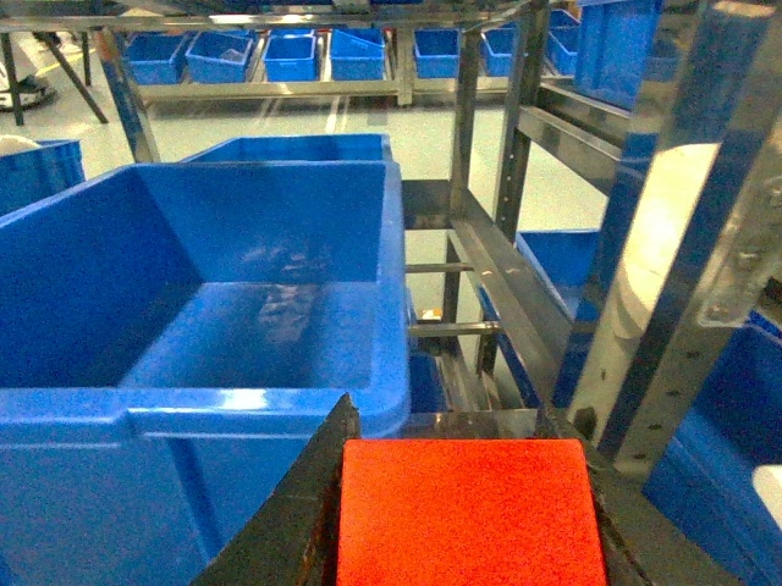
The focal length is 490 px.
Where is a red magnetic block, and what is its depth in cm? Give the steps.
Location: (441, 512)
Opposite edges: (341, 512), (594, 512)
Span in the image = 594 - 341 = 253 px
Real span: about 3.6 cm
Depth = focal length * real span / span in the image = 490 * 3.6 / 253 = 7.0 cm
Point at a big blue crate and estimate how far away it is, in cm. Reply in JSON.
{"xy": [193, 308], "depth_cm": 63.7}
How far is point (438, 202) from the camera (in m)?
1.066
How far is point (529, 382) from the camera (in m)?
0.541
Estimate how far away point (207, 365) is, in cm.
52.7
